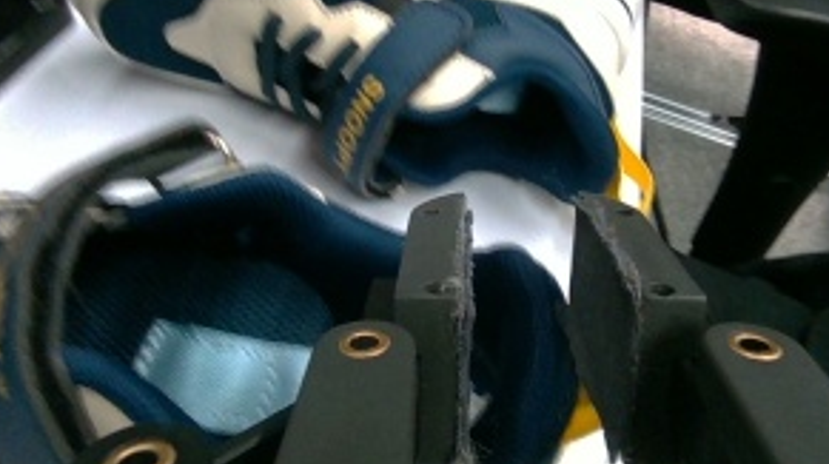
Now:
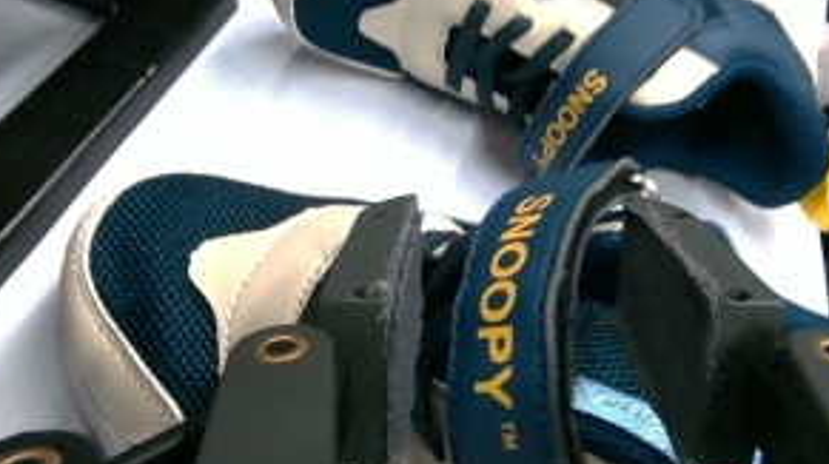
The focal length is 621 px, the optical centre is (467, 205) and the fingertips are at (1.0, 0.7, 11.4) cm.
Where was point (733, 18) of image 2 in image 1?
[512, 26]
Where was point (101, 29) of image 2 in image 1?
out of view
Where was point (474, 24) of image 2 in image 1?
[270, 36]
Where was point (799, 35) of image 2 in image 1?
[587, 41]
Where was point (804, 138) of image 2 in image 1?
[593, 135]
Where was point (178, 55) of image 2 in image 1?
[0, 73]
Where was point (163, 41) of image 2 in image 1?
out of view
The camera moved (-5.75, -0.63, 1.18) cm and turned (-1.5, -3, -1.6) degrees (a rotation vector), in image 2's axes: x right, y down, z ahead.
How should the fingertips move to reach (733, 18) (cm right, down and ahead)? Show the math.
In image 1: (512, 26)
Lens distortion: small
Corrected for the turn = (512, 26) rotated by (1.5, 3, 1.6) degrees = (551, 9)
Shift in x = 551 - 733 = -182 px
Pixels from centre = 551 - 467 = 84 px
Depth = (focal length * move right - pixels from centre * move ahead) / shift = (621 * (-5.75) - 84 * 1.18) / (-182) = (-3570.75 - 99.12) / (-182) = -3669.87 / (-182) = 20.2 cm
Right of the camera = (x - centre x) * depth / focal length = (733 - 467) * 20.2 / 621 = 8.7 cm
Down from the camera = (y - centre y) * depth / focal length = (18 - 205) * 20.2 / 621 = -6.1 cm
Offset = (right, down, depth) - fingertips = (8.7, -6.1, 20.2) - (1.0, 0.7, 11.4) = (7.7, -6.8, 8.8) cm
Between the fingers? no
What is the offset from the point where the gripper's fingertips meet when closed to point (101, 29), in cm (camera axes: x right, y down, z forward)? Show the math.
In image 1: out of view, so can't triangulate
Depth ≈ 22.4 cm
Right of the camera ≈ -13.4 cm
Down from the camera ≈ -6.4 cm
Offset = (right, down, depth) - fingertips = (-13.4, -6.4, 22.4) - (1.0, 0.7, 11.4) = (-14.4, -7.1, 11.0) cm
Between the fingers? no
